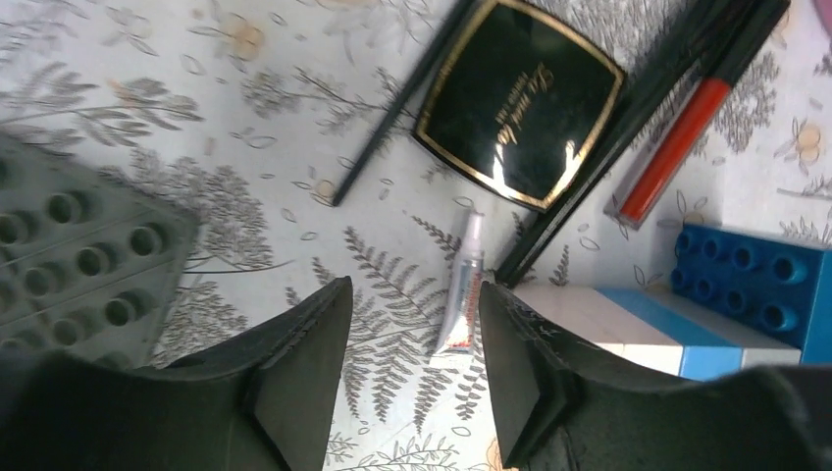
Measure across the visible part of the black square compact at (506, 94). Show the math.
True size ~ 6.5 cm
Endpoints: (443, 60), (594, 143)
Apparent size = sqrt((594 - 443)**2 + (143 - 60)**2) = 172 px
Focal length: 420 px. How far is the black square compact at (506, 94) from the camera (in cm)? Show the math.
Depth = focal length * true size / apparent size = 420 * 6.5 / 172 = 15.9 cm
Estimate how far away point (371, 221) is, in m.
0.180
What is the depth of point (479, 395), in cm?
19.7
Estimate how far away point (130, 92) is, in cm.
16.6
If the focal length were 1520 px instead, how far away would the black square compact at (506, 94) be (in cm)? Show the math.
Depth = focal length * true size / apparent size = 1520 * 6.5 / 172 = 57.4 cm
